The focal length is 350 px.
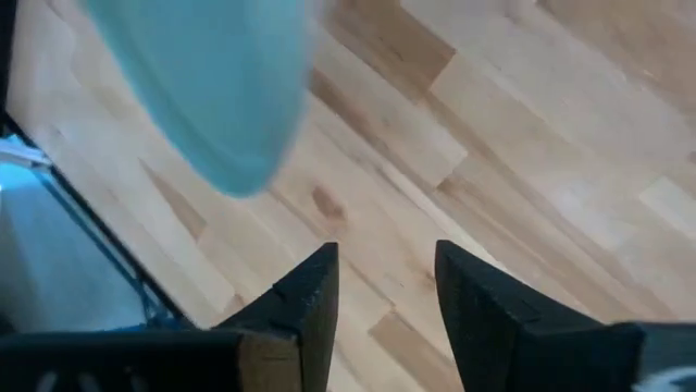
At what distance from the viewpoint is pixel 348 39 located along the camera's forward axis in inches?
10.09

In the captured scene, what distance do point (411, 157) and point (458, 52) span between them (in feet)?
0.247

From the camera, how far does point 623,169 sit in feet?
0.674

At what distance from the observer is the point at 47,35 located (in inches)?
16.01

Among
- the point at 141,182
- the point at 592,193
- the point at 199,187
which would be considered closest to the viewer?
the point at 592,193

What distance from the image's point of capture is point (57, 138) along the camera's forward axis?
45.2cm

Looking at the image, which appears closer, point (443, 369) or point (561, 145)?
point (561, 145)

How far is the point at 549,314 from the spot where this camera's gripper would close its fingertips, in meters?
0.052

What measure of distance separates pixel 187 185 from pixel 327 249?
31.9 cm

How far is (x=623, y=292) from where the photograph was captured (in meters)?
0.221

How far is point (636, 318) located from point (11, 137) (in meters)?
0.718

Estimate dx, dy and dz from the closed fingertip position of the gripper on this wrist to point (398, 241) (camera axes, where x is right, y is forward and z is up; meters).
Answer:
(0.025, 0.170, -0.016)

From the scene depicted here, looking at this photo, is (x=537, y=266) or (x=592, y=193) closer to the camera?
(x=592, y=193)

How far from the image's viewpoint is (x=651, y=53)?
188 millimetres

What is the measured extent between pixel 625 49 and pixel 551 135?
0.056 m

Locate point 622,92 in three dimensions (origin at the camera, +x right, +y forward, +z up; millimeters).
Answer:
(151, 197, 59)

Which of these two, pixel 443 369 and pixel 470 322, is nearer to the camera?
pixel 470 322

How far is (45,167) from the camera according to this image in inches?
18.61

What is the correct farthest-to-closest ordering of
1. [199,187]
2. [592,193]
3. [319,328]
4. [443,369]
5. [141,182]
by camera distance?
1. [141,182]
2. [199,187]
3. [443,369]
4. [592,193]
5. [319,328]

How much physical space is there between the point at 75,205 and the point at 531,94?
0.546 m

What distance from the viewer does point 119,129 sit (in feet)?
1.291

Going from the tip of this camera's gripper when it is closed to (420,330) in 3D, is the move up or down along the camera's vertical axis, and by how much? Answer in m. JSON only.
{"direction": "down", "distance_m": 0.092}

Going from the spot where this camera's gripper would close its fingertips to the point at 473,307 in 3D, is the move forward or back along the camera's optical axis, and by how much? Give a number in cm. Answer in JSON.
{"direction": "back", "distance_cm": 3.2}

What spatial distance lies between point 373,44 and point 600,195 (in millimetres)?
177

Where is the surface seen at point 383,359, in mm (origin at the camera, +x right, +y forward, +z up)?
(26, 315, -145)

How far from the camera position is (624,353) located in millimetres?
40

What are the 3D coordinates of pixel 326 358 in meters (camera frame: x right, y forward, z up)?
(-0.007, 0.084, -0.039)
